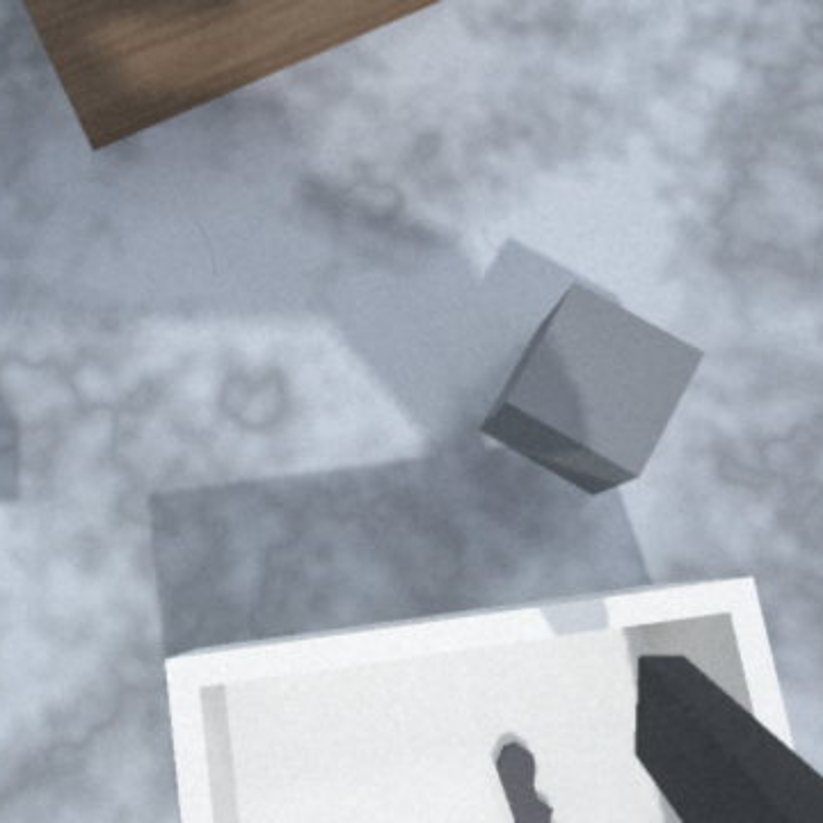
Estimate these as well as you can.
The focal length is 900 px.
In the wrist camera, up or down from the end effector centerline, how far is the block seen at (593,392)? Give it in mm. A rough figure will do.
up by 41 mm

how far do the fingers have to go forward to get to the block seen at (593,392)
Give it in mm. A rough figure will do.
53 mm

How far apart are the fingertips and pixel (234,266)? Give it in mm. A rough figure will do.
117 mm

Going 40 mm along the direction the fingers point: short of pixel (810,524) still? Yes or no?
yes

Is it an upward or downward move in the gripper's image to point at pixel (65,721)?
down

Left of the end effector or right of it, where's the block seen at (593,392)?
right

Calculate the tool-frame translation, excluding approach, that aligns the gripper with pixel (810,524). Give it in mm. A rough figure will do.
right by 113 mm and up by 9 mm

